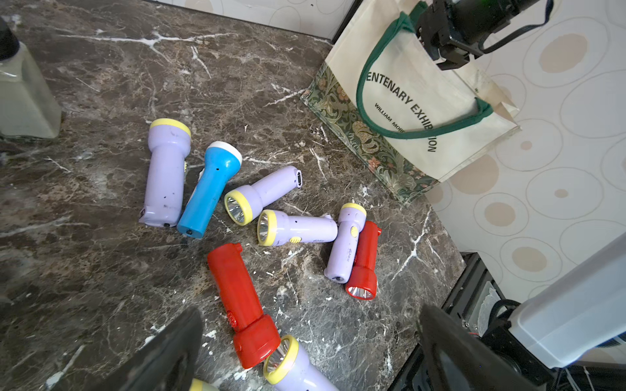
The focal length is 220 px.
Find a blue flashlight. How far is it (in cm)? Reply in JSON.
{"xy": [222, 156], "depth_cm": 28.3}
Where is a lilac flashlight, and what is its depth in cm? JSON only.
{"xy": [353, 213], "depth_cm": 36.3}
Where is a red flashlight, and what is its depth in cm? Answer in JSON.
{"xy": [257, 338], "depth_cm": 22.4}
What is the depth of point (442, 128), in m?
0.349
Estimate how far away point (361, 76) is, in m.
0.357
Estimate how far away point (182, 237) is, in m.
0.265
